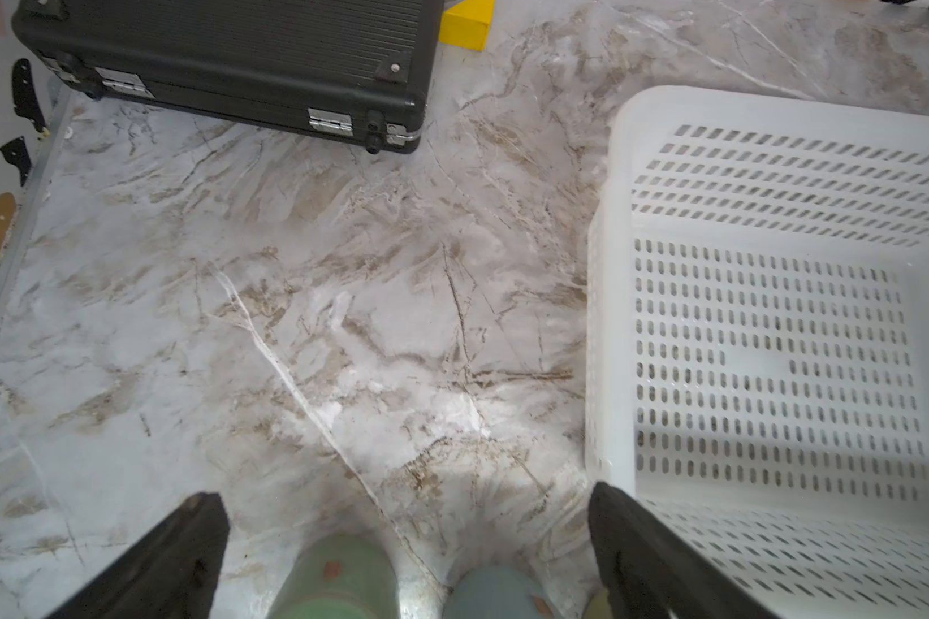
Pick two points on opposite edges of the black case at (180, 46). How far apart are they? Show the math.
Physical span ≈ 29.2 cm
Opposite edges: (26, 46), (435, 46)
Apparent span = 435 - 26 = 409 px
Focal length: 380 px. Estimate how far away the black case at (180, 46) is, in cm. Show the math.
Distance = focal length * physical span / apparent span = 380 * 29.2 / 409 = 27.1 cm
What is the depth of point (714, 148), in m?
0.248
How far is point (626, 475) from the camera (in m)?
0.180
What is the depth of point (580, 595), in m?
0.263
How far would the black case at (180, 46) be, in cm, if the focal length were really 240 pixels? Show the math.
Distance = focal length * physical span / apparent span = 240 * 29.2 / 409 = 17.1 cm
